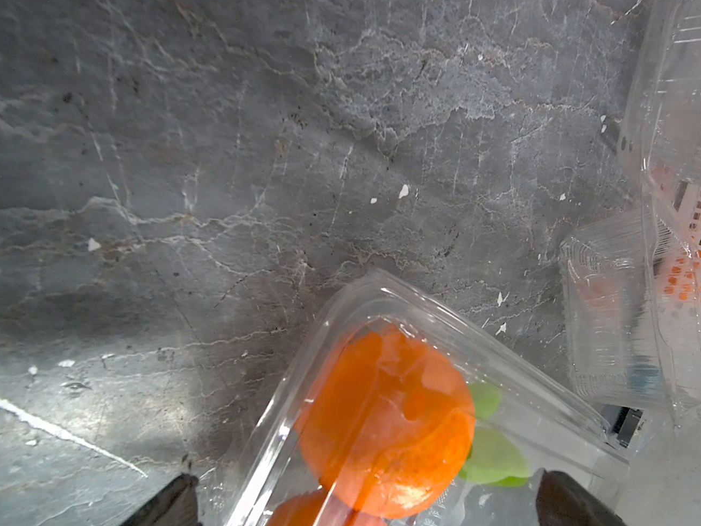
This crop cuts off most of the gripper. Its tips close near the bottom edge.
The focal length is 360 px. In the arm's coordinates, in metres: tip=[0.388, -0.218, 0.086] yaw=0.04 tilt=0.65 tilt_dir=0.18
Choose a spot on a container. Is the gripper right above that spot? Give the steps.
Container: at (335, 490)
Where the gripper would land: (268, 371)
Error right in the picture ≈ 0.006 m
Error up in the picture ≈ -0.028 m
Picture right, in the arm's axes = (cos(yaw), sin(yaw)) = (cos(0.04), sin(0.04)) = (0.999, 0.040)
Picture up, in the arm's axes = (-sin(yaw), cos(yaw)) = (-0.040, 0.999)
Move = error right × picture right + error up × picture up = 0.006 × (0.999, 0.040) + (-0.028) × (-0.040, 0.999) = (0.007, -0.028) m
Target = tip + move = (0.388, -0.218) + (0.007, -0.028) = (0.395, -0.246) m
Distance to move = √(0.007² + (-0.028)²) = 0.029 m
Lined up (within 0.02 m)? 0.029 ≥ 0.02, so no
